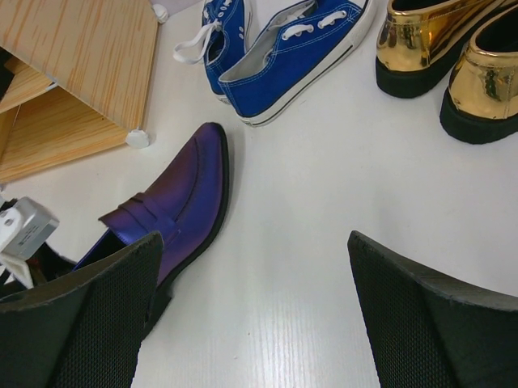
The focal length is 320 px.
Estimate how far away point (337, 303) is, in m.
0.315
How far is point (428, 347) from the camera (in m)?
0.079
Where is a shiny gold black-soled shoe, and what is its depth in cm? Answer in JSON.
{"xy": [479, 112], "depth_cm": 28.2}
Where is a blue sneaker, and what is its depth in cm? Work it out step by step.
Position in the image: (306, 40)
Opposite edges: (273, 18), (321, 74)
Span in pixels = sqrt((321 - 273)^2 + (74 - 18)^2) = 74 px
Physical span ≈ 9.3 cm
Distance from the camera = focal length * physical span / span in pixels = 320 * 9.3 / 74 = 40.2 cm
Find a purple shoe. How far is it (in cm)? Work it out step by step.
Position in the image: (182, 206)
Opposite edges: (134, 196), (207, 246)
Span in pixels = sqrt((207 - 134)^2 + (246 - 196)^2) = 88 px
Physical span ≈ 10.4 cm
Distance from the camera = focal length * physical span / span in pixels = 320 * 10.4 / 88 = 37.8 cm
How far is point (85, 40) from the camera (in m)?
0.446
